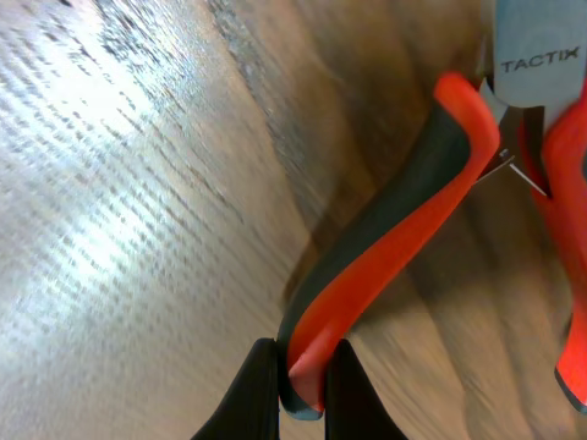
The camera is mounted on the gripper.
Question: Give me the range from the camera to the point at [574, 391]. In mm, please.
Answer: 90

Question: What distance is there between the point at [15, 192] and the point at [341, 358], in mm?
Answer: 76

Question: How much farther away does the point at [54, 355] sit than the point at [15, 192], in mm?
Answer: 29

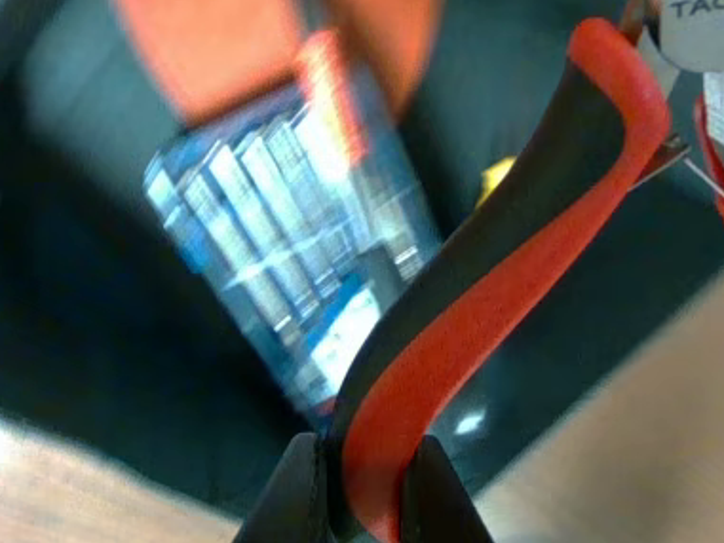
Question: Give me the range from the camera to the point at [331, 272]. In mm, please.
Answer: 217

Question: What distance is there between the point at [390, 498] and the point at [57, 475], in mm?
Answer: 234

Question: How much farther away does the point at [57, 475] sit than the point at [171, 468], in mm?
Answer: 77

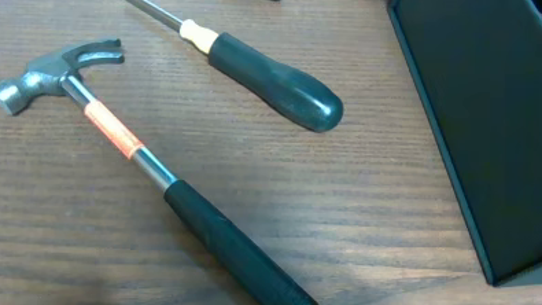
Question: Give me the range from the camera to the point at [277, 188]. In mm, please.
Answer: 209

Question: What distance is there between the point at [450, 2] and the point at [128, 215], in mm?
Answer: 182

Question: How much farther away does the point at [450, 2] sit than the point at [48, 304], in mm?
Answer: 65

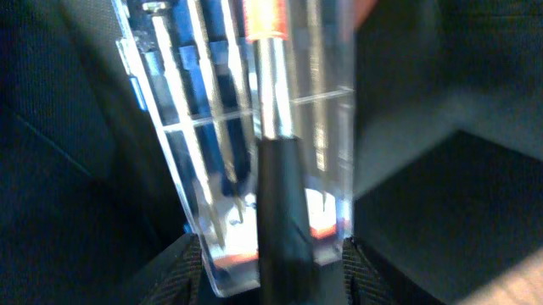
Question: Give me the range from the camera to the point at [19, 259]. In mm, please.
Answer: 72

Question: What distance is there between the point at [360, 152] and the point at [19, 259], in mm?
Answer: 146

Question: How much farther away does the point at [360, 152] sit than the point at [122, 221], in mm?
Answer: 39

